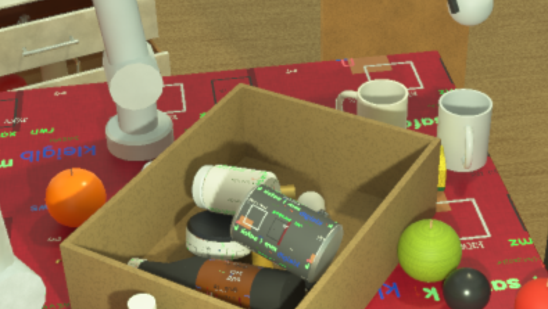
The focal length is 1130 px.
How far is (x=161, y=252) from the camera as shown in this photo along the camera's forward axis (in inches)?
57.56

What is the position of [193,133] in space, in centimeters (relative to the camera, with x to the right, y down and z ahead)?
(-10.5, -2.7, 148.5)

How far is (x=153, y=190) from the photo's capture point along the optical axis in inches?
56.42

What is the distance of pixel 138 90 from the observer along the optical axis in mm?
1576

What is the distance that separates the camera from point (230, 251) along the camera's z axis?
1392 mm

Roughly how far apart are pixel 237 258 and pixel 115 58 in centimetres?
35.1

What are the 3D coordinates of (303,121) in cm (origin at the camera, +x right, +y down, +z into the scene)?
(3.9, -4.5, 154.4)

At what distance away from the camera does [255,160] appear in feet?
5.338

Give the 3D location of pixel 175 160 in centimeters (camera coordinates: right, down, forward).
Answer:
(-12.7, 0.7, 146.2)

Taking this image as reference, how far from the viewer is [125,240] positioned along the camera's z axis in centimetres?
140.6

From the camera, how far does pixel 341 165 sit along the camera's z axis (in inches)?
61.00

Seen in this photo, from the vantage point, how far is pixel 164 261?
144.8 centimetres

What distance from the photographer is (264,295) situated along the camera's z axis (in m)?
1.274
